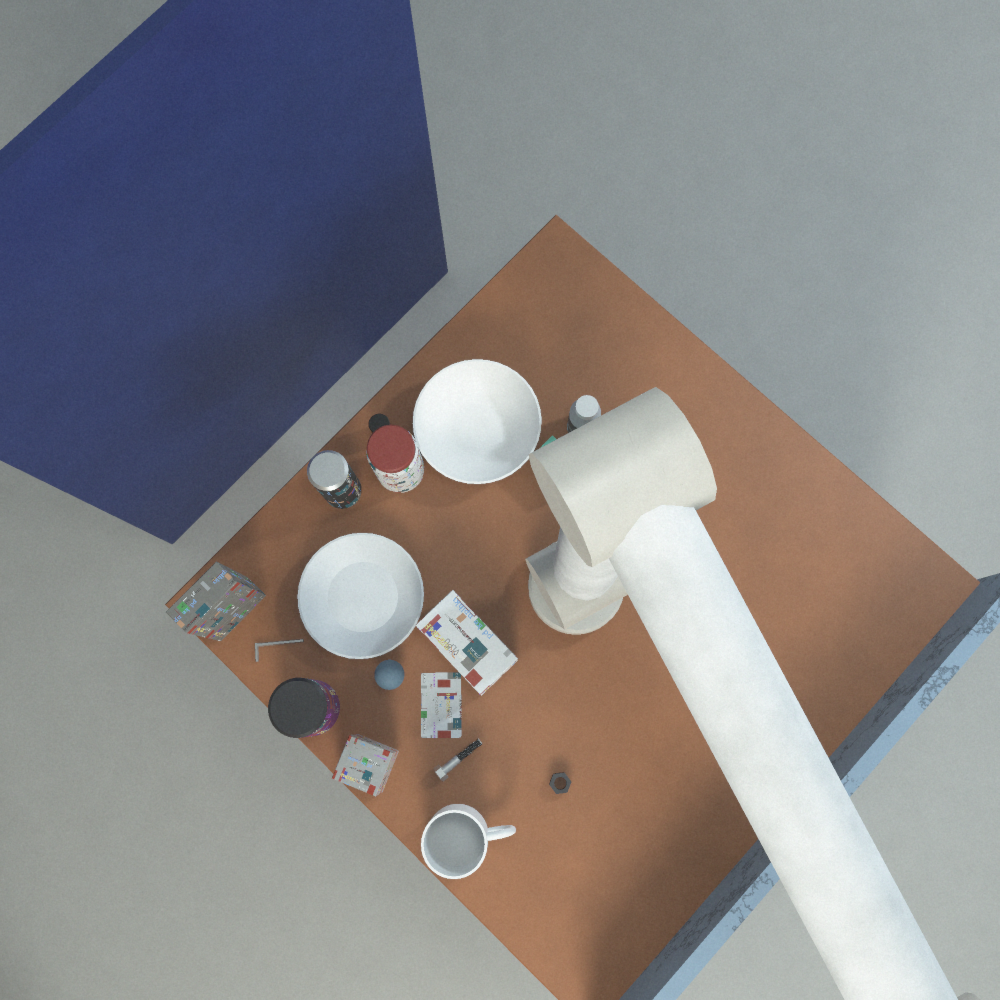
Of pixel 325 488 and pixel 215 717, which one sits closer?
pixel 325 488

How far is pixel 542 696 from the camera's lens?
4.735 feet

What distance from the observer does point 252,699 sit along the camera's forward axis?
2124 millimetres

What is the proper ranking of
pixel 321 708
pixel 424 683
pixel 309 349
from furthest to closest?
pixel 309 349, pixel 424 683, pixel 321 708

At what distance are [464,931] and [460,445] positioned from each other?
40.94 inches

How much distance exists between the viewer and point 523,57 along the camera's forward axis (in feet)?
7.83

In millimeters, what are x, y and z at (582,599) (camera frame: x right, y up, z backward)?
(98, -118, -1272)

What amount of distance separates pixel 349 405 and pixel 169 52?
114.2 cm

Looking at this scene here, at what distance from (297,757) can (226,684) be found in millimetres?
203

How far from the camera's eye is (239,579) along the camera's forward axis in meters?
1.36

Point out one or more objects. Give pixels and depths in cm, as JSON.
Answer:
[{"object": "mug", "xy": [458, 840], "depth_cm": 140.5}, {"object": "bowl", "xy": [477, 421], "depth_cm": 151.3}]

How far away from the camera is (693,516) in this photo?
2.606 ft

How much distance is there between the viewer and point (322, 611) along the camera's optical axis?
57.46 inches

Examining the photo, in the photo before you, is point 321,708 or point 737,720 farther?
point 321,708

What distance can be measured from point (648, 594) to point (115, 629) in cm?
163.5

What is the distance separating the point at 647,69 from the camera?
2380mm

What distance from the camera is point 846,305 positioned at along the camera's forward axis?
227.0cm

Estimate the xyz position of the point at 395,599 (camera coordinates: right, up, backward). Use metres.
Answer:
(-0.142, -0.136, -1.466)
